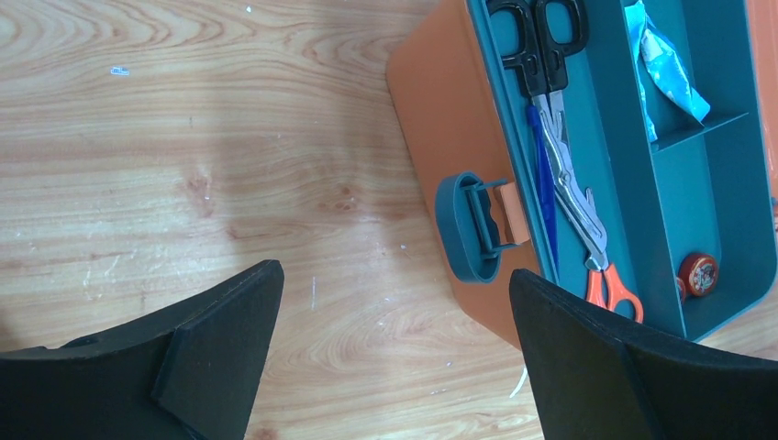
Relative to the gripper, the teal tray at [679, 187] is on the right.
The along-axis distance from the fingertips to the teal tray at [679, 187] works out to 8.7cm.
